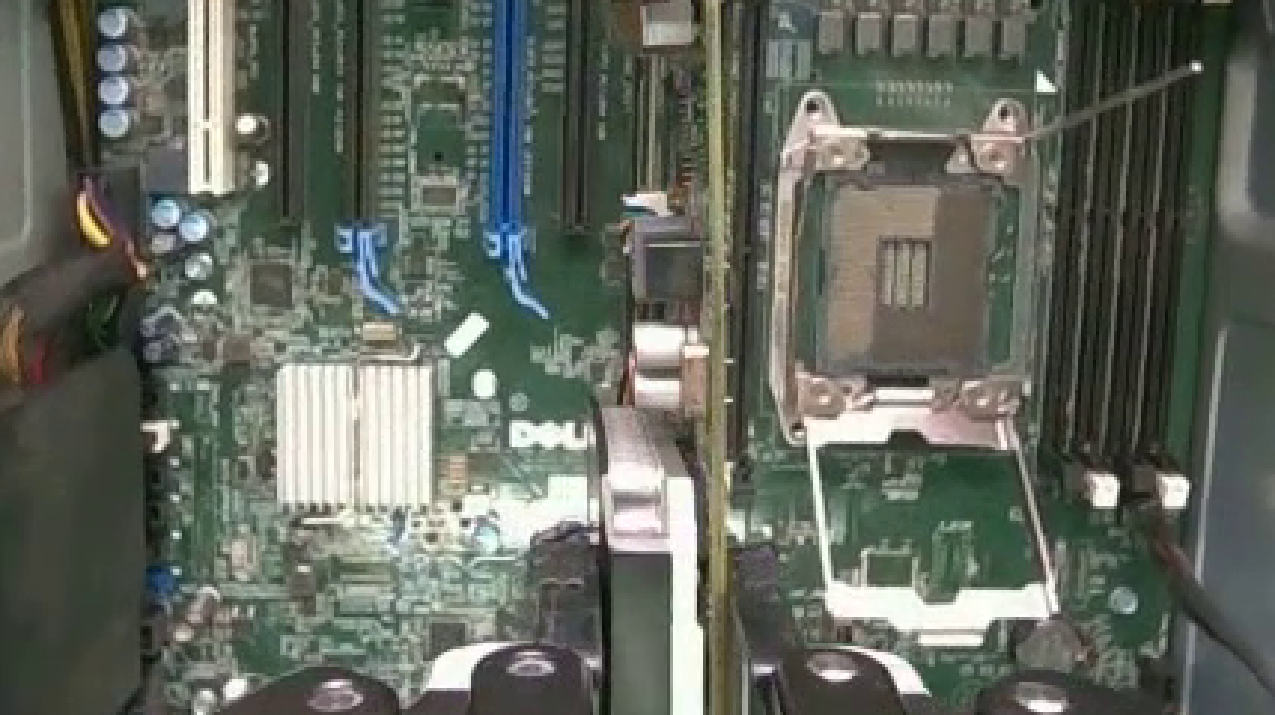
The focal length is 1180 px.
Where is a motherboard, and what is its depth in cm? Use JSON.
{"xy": [421, 183], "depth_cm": 33.3}
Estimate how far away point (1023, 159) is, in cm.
33.6
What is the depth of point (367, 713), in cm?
9.7
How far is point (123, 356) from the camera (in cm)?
30.7
